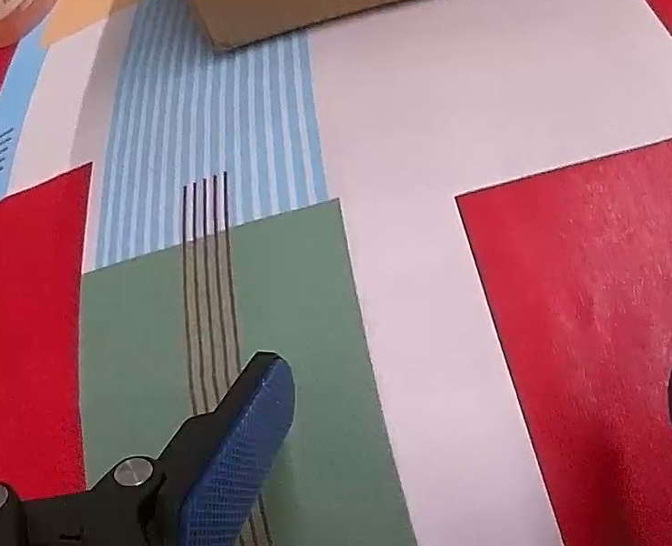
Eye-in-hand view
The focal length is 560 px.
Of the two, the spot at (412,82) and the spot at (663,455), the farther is the spot at (412,82).
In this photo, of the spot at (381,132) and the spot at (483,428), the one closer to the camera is the spot at (483,428).
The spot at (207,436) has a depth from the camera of 3.8 in.
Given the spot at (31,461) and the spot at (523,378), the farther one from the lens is the spot at (31,461).
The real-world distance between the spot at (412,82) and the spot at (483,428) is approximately 5.0 in.
